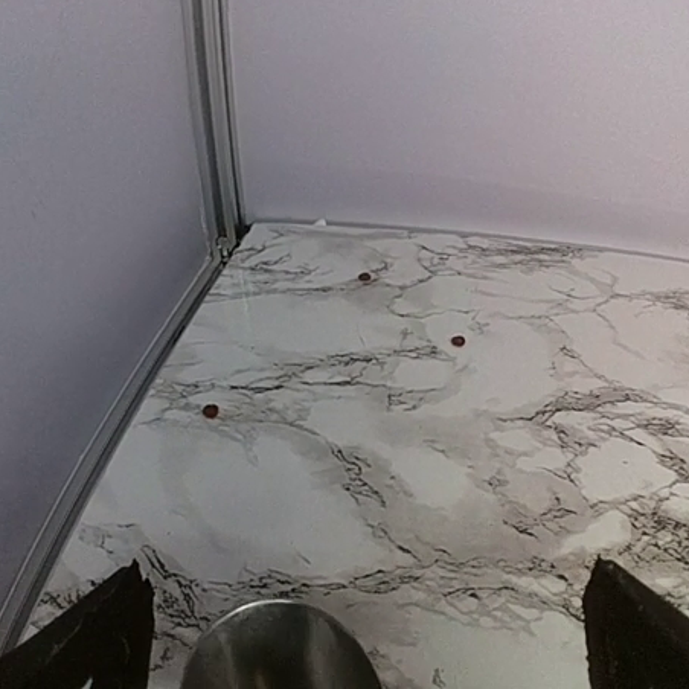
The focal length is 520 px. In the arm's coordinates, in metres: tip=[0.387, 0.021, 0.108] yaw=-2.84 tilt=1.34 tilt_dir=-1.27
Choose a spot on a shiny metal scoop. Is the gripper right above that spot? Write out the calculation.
Shiny metal scoop: pixel (272, 644)
Going straight down, the gripper lands: below the picture
Error right in the picture ≈ -0.034 m
Error up in the picture ≈ 0.020 m
Picture right, in the arm's axes = (cos(yaw), sin(yaw)) = (cos(-2.84), sin(-2.84)) = (-0.955, -0.297)
Picture up, in the arm's axes = (-sin(yaw), cos(yaw)) = (0.297, -0.955)
Move = error right × picture right + error up × picture up = -0.034 × (-0.955, -0.297) + 0.020 × (0.297, -0.955) = (0.038, -0.009) m
Target = tip + move = (0.387, 0.021) + (0.038, -0.009) = (0.425, 0.012) m
Distance to move = √(0.038² + (-0.009)²) = 0.039 m
Lined up (within 0.02 m)? 0.039 ≥ 0.02, so no
